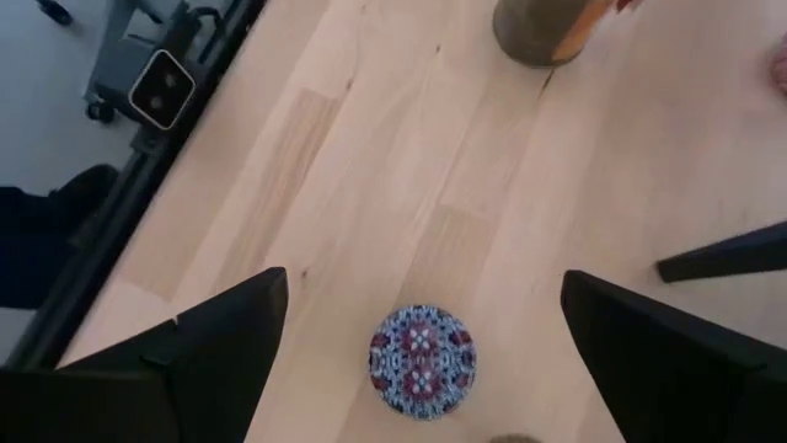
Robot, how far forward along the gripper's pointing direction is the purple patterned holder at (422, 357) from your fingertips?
approx. 8.8 centimeters
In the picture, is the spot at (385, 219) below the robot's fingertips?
no
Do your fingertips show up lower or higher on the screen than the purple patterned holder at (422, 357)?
higher
